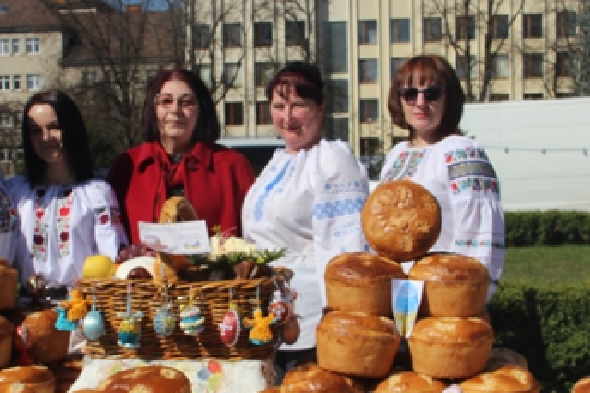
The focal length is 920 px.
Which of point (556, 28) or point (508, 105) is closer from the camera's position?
point (508, 105)

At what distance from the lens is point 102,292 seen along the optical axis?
10.6 feet

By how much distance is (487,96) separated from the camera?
1871 inches

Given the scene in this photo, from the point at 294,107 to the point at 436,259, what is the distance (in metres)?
1.22

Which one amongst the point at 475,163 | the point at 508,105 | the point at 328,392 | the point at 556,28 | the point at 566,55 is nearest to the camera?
the point at 328,392

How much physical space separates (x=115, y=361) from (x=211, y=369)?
1.22 ft

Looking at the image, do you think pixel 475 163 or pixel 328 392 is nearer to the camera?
pixel 328 392

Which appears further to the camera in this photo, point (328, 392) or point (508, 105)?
point (508, 105)

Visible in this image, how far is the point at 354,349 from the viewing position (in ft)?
10.2

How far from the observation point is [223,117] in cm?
5810

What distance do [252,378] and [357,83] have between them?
185 feet

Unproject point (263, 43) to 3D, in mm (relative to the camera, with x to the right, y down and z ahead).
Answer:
(-1935, -9114, 55754)

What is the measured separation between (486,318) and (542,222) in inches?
623

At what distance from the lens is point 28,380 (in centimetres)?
325

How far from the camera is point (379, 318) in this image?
10.4 ft

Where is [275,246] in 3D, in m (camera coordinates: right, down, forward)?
(-0.09, 0.23, 4.16)

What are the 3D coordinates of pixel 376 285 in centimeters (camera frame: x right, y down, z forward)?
(28, 31, 316)

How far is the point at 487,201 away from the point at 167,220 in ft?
4.38

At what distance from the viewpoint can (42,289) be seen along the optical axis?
3868mm

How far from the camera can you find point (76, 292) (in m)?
3.27

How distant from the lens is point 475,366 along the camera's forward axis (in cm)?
315

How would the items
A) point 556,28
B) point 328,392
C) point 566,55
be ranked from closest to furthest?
1. point 328,392
2. point 566,55
3. point 556,28

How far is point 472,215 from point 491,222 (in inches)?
3.3
